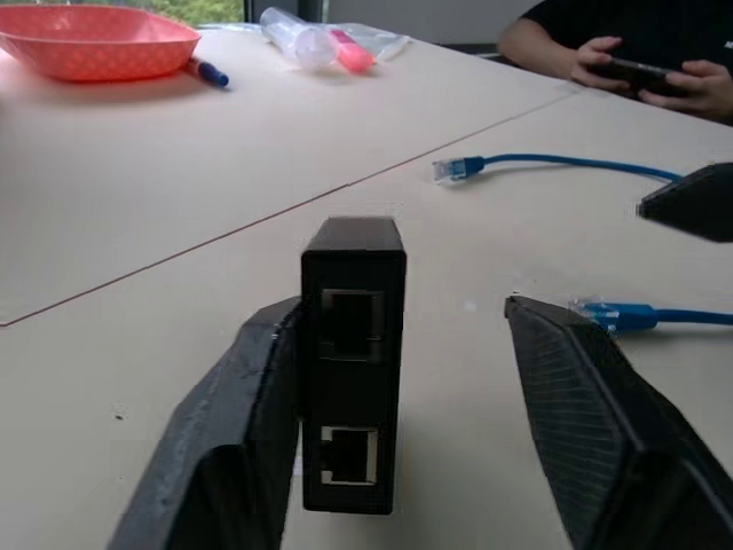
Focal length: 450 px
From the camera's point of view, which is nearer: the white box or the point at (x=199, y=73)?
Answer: Not in this picture
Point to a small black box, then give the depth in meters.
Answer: (x=352, y=354), 0.089 m
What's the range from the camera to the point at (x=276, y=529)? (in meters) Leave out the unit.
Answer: 0.069
